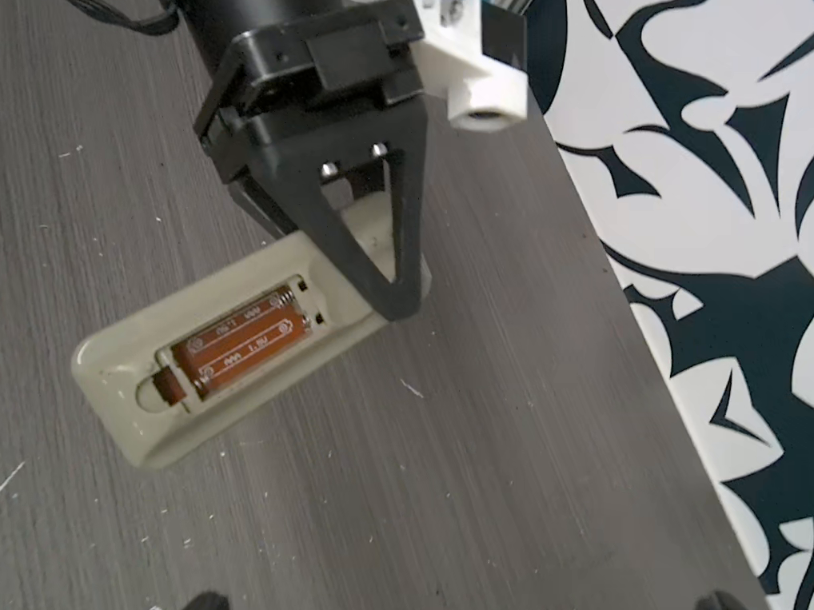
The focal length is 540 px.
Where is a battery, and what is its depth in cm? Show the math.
Location: (264, 328)
Endpoints: (227, 315), (256, 368)
Size in the image = √((256 - 227)² + (368 - 315)²) = 60 px
Physical size ≈ 2.1 cm
Distance = focal length × physical size / size in the image = 540 × 2.1 / 60 = 18.9 cm
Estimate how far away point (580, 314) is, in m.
0.60
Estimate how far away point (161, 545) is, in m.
0.31
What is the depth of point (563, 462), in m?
0.49
